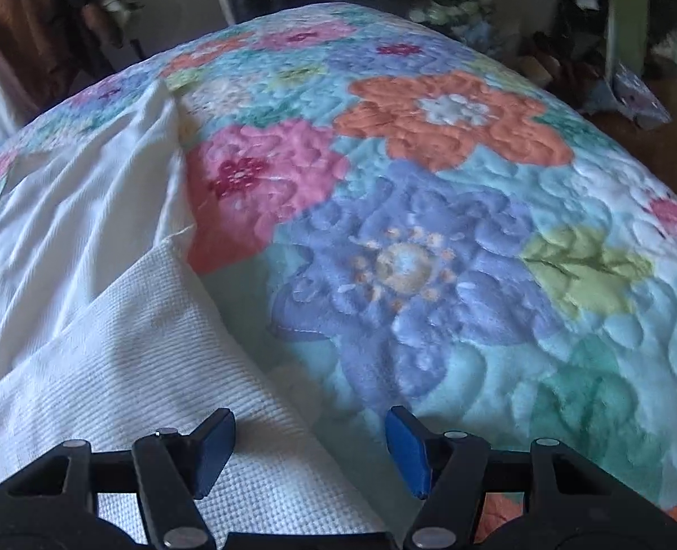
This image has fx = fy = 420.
Input: How far are the surface at (364, 379) and the surface at (419, 394) from each other (millimetres)?
Output: 24 millimetres
Input: please estimate depth for the surface at (201, 367)
Answer in millimetres.
Output: 146 millimetres
Input: Distance of the surface at (423, 199) from the lens (millimetres)?
Output: 235 millimetres
Input: How far is it from the surface at (382, 173) over to the surface at (201, 367) (millimetres)?
Output: 168 millimetres
Input: Between the surface at (518, 326) and the surface at (423, 199), what's the distance (millimetres)?
Output: 96 millimetres
